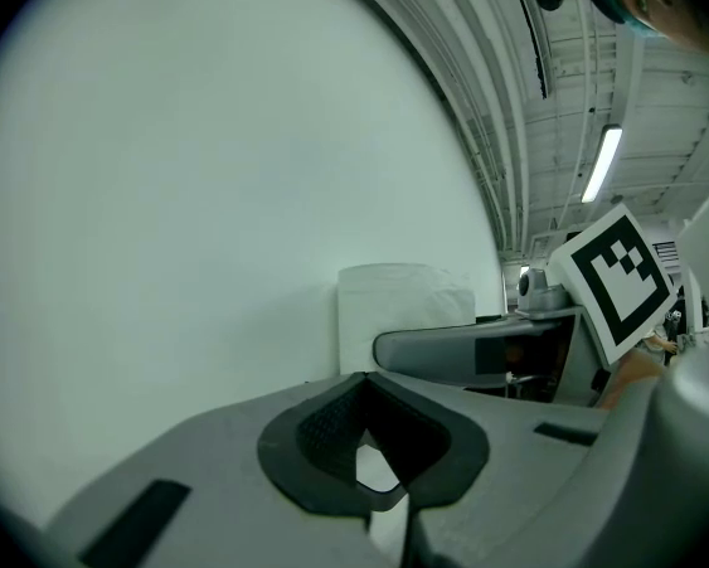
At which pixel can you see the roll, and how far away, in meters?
[401,312], 0.124 meters

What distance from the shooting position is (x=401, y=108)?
0.403 metres

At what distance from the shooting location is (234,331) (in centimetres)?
12.1

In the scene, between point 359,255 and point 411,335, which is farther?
point 359,255

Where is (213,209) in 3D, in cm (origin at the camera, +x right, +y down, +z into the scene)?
(-10.1, -5.2, 11.3)

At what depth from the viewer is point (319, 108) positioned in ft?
0.621

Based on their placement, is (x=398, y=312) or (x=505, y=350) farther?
(x=398, y=312)

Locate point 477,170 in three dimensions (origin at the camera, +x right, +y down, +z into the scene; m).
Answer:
(1.251, -1.159, 1.547)

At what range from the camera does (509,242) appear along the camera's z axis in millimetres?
2856

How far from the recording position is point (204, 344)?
105 millimetres

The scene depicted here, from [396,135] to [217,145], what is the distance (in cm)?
37.7

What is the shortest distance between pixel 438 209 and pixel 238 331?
55.1cm

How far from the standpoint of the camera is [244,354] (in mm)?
124

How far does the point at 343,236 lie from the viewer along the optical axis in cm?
20.7

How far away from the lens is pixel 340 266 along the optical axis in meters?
0.201

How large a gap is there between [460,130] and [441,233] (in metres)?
1.516

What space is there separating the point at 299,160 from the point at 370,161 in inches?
5.47

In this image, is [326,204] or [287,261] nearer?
[287,261]
